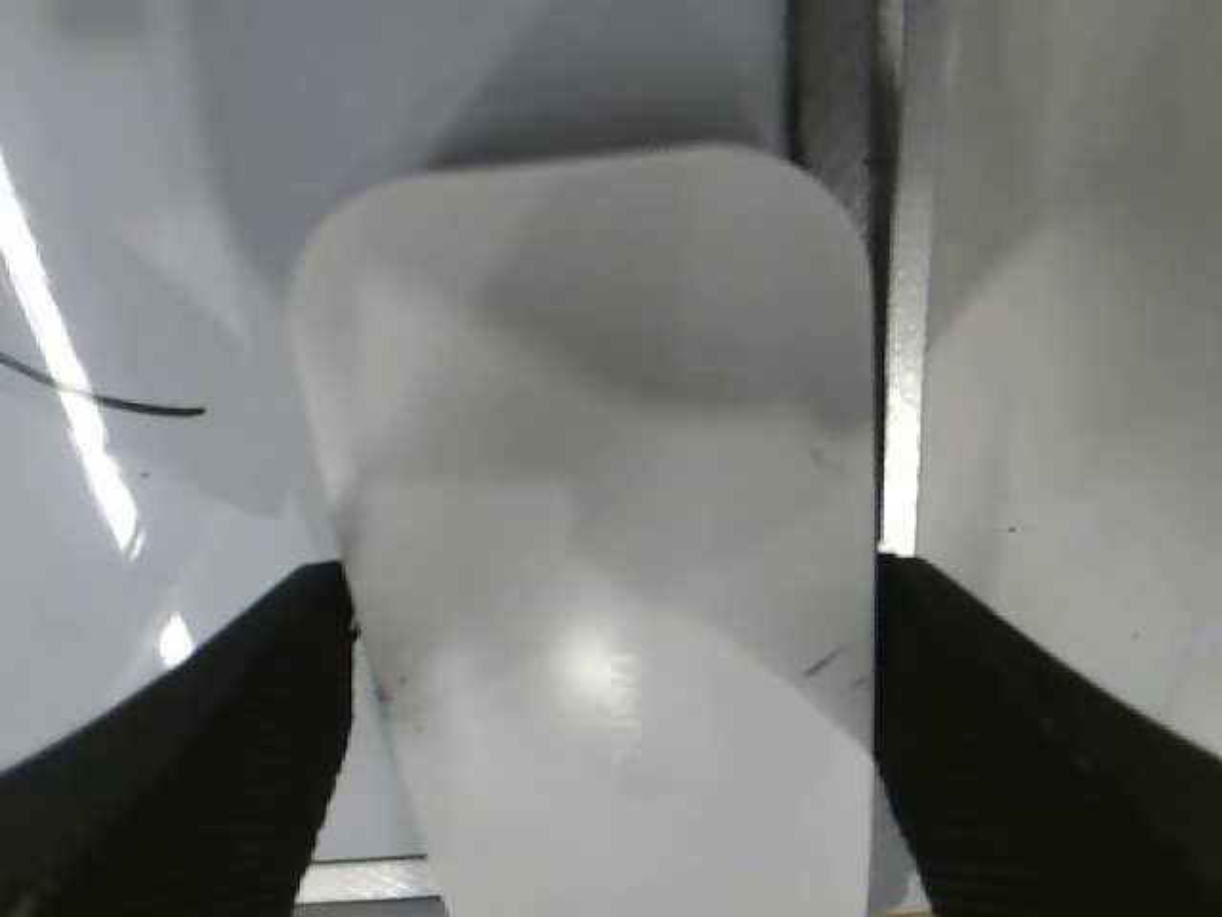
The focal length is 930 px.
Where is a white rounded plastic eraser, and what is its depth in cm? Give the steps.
Location: (602, 556)
Edge pixels: (340, 539), (871, 530)
Size in the image = √((871 - 340)² + (539 - 530)²) = 531 px
Physical size ≈ 6.1 cm
Distance = focal length × physical size / size in the image = 930 × 6.1 / 531 = 10.7 cm
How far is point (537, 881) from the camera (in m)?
0.131
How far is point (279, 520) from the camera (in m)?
0.143
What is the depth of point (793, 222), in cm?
9.7
